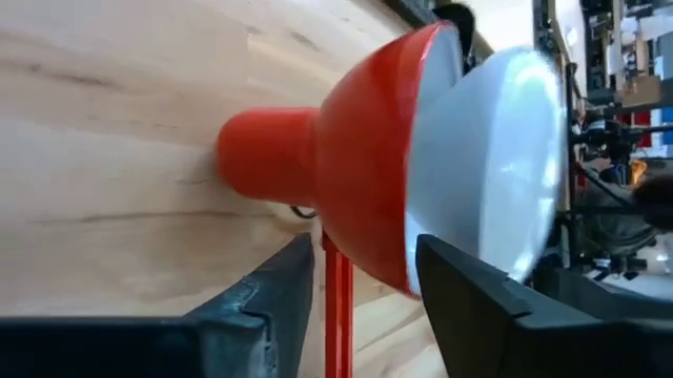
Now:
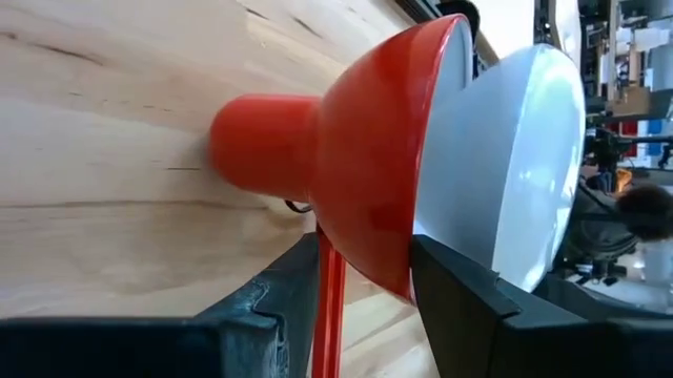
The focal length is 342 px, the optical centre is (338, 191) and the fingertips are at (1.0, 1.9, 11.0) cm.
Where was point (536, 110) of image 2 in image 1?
[513, 108]
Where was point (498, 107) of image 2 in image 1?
[478, 106]
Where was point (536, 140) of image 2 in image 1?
[515, 135]
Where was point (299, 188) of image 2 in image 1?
[301, 193]
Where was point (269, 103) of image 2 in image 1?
[271, 115]
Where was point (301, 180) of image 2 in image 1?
[302, 185]
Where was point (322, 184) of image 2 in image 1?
[322, 187]
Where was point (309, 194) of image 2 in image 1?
[311, 198]
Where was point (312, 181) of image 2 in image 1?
[313, 185]
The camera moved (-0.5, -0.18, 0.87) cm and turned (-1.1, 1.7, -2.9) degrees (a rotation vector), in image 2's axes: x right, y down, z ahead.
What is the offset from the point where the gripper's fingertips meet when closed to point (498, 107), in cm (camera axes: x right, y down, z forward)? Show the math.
In image 1: (478, 106)
Lens distortion: small
Corrected for the turn = (478, 106) rotated by (1.1, -1.7, 2.9) degrees = (471, 107)
Shift in x = 471 − 498 = -27 px
Pixels from centre = 471 − 338 = 133 px
Depth = (focal length × move right − pixels from centre × move ahead) / shift = (342 × (-0.5) − 133 × 0.87) / (-27) = (-171 − 115.71) / (-27) = -286.71 / (-27) = 10.6 cm
Right of the camera = (x − centre x) × depth / focal length = (498 − 338) × 10.6 / 342 = 5.0 cm
Down from the camera = (y − centre y) × depth / focal length = (107 − 191) × 10.6 / 342 = -2.6 cm
From the fingertips = (right, down, depth) − fingertips = (5.0, -2.6, 10.6) − (1.0, 1.9, 11.0) = (4.0, -4.5, -0.4) cm
Would the fingertips close on that exact spot? no
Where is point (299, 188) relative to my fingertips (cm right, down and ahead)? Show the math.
In image 1: (301, 193)
Lens distortion: small
Corrected for the turn = (301, 193) rotated by (1.1, -1.7, 2.9) degrees = (291, 184)
Shift in x = 291 − 299 = -8 px, too small to triangulate
Depth ≈ 15.6 cm
Right of the camera = (x − centre x) × depth / focal length = (299 − 338) × 15.6 / 342 = -1.8 cm
Down from the camera = (y − centre y) × depth / focal length = (188 − 191) × 15.6 / 342 = -0.1 cm
From the fingertips = (right, down, depth) − fingertips = (-1.8, -0.1, 15.6) − (1.0, 1.9, 11.0) = (-2.8, -2.0, 4.6) cm
Would the fingertips close on that exact spot? no
